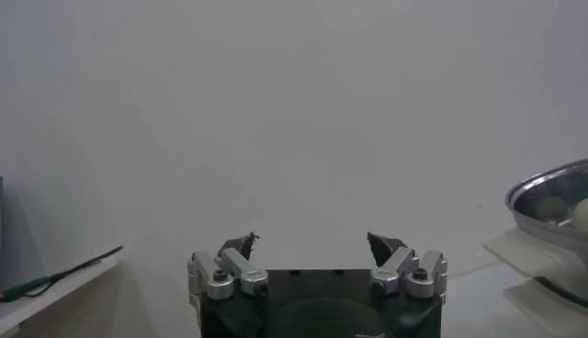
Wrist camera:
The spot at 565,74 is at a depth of 59.7 cm.
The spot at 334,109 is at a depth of 60.7 cm.
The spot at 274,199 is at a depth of 62.9 cm.
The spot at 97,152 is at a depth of 62.1 cm.
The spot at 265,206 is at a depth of 63.1 cm.
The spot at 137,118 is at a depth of 61.2 cm.
